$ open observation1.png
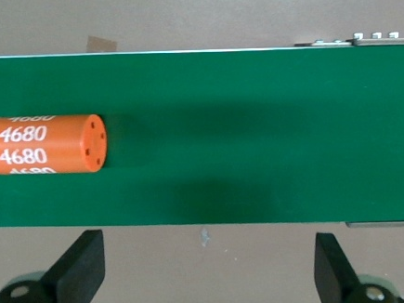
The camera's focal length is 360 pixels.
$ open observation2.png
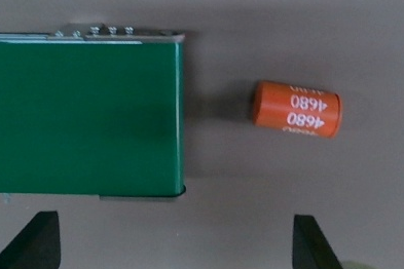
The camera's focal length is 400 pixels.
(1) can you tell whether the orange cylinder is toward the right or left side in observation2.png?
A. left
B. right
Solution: B.
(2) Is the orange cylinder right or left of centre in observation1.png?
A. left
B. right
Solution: A.
